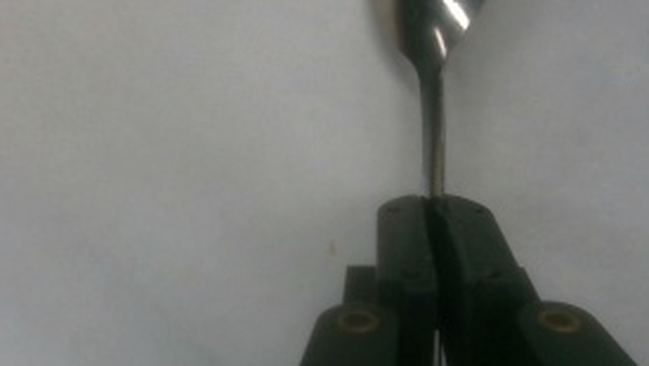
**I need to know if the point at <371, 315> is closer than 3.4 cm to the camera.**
No

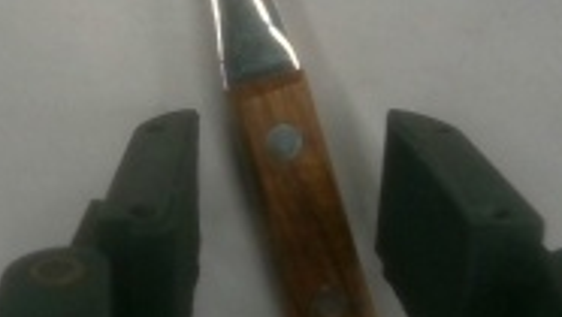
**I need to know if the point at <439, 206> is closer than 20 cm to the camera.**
Yes

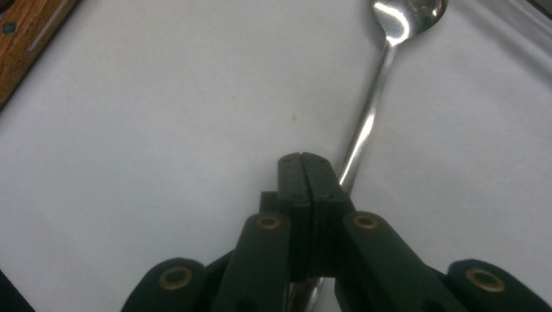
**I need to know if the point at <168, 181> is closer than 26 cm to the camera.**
Yes

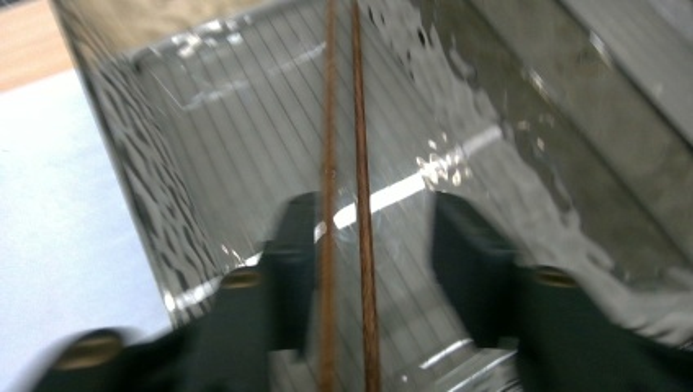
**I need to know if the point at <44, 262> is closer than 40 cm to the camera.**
Yes

